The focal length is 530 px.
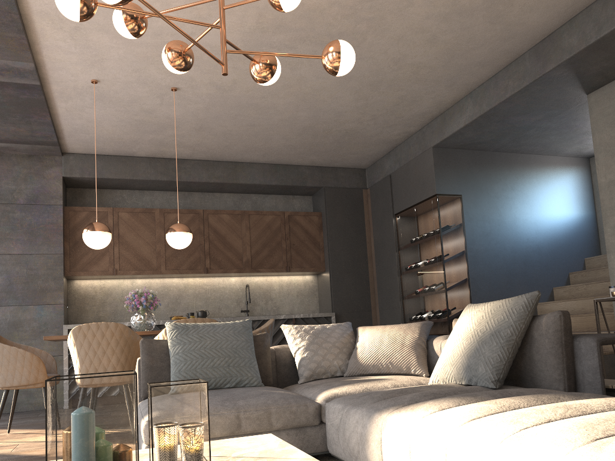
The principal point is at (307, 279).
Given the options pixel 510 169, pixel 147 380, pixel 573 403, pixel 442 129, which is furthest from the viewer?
pixel 510 169

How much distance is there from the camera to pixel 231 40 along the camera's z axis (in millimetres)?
4281

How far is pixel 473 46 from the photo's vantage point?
4598 mm

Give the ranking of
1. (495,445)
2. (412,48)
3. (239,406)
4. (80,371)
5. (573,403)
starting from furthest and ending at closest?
(412,48), (80,371), (239,406), (573,403), (495,445)

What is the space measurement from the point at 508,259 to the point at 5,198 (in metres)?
5.98

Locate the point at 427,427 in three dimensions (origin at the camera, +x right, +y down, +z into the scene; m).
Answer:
(0.39, 0.49, 1.74)

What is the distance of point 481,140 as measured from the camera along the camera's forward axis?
239 inches

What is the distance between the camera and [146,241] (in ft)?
22.3

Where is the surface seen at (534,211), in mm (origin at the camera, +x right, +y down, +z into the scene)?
(2817, -837, 6572)

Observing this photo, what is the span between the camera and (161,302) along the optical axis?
23.3ft

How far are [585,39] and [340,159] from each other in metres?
3.63

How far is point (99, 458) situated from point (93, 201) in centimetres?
636

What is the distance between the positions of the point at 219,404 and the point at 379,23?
324cm

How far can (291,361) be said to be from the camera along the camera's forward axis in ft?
11.4

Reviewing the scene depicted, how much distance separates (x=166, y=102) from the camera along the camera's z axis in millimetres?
5310

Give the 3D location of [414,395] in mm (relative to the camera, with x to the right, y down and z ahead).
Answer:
(438, 475, 2166)

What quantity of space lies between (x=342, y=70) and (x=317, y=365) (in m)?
1.72

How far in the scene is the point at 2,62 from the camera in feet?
14.1

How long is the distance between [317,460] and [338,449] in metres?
1.06

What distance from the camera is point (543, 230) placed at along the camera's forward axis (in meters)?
6.58

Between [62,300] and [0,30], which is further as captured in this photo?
[62,300]

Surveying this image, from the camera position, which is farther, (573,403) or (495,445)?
(573,403)

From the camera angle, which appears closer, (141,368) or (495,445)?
(495,445)
